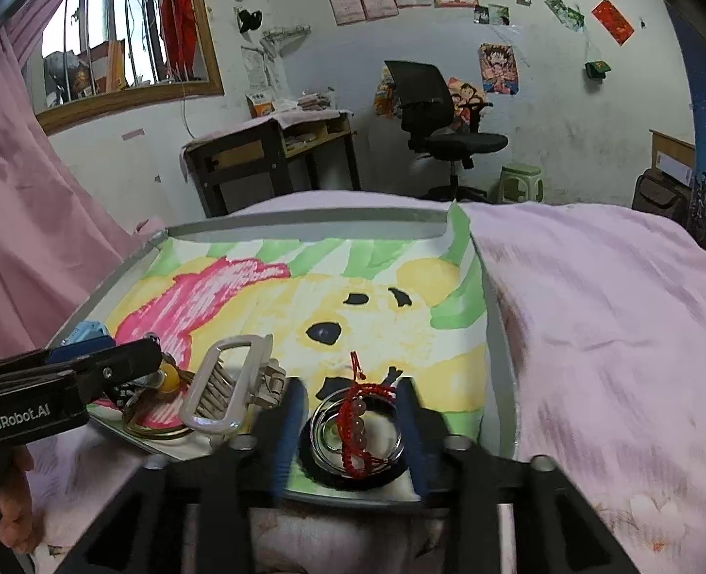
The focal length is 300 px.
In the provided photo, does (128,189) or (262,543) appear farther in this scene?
(128,189)

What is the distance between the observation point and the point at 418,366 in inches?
6.47

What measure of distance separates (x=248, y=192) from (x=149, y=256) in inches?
39.13

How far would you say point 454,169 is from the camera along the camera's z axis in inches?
62.06

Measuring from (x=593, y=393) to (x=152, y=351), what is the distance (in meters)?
0.246

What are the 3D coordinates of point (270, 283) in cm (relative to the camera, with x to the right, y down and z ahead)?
(-7.0, -0.3, 24.7)

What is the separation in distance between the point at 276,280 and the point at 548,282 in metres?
0.236

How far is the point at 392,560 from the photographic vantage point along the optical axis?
0.079 meters

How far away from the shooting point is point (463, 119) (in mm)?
1624

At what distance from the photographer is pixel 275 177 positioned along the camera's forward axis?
0.925 m

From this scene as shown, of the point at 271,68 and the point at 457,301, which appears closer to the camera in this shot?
the point at 457,301

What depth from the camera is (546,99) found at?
1.377 m

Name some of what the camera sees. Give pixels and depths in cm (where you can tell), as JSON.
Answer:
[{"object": "desk", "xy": [271, 158], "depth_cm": 88.8}, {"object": "red beaded string bracelet", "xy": [356, 420]}, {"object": "office chair", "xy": [425, 115], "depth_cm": 139.6}, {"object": "green stool", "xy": [521, 182], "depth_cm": 153.2}]

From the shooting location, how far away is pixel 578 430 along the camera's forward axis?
0.109m

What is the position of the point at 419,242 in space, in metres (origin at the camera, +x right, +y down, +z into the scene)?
(0.064, -0.043, 0.279)

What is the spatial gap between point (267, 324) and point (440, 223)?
18.2cm

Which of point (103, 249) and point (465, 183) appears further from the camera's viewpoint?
point (465, 183)

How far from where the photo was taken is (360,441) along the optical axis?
122 millimetres
